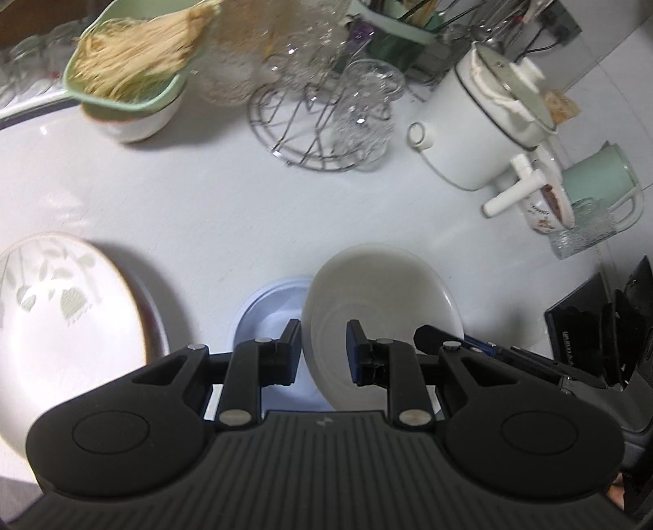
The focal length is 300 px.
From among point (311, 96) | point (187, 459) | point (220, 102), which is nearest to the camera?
point (187, 459)

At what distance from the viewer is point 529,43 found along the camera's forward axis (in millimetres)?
476

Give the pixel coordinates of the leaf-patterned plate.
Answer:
(61, 326)

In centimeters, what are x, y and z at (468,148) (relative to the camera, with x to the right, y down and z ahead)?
(19.5, -14.8, 36.9)

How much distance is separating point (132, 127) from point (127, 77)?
0.050 metres

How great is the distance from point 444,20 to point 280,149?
378 millimetres

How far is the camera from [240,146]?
32.4 cm

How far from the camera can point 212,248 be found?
0.272m

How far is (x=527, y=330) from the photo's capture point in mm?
399

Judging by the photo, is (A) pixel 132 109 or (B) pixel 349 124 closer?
(A) pixel 132 109

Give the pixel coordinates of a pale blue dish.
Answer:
(265, 310)

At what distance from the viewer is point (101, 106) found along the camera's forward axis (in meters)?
0.190

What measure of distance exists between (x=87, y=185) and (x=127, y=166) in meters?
0.049

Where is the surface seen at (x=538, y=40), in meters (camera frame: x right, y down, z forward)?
(0.521, -0.528, 0.465)

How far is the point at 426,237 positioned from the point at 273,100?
269 mm

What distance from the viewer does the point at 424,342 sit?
0.634ft

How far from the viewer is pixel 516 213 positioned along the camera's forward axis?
49.6cm

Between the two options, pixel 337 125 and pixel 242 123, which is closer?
pixel 337 125

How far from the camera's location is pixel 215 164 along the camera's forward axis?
30.5 cm
